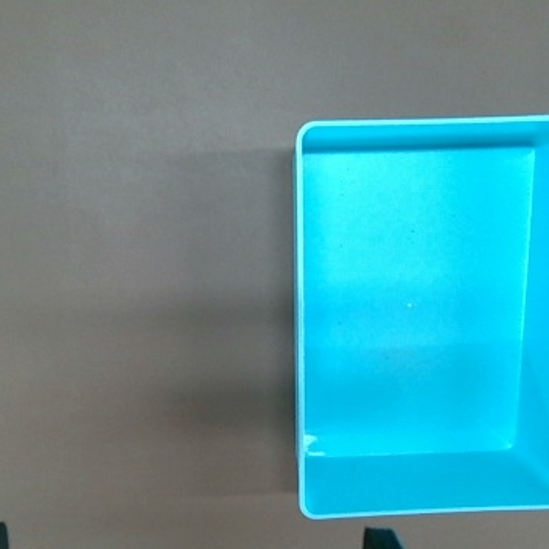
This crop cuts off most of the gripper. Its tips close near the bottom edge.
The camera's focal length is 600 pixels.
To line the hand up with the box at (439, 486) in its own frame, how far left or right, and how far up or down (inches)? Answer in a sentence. The in-plane displacement from the gripper axis to the box at (439, 486) amounts to 7.9 in to the right and 5.0 in down.
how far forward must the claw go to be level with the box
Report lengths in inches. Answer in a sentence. The box lies ahead of the gripper tips, along the gripper axis, by 14.1 in.
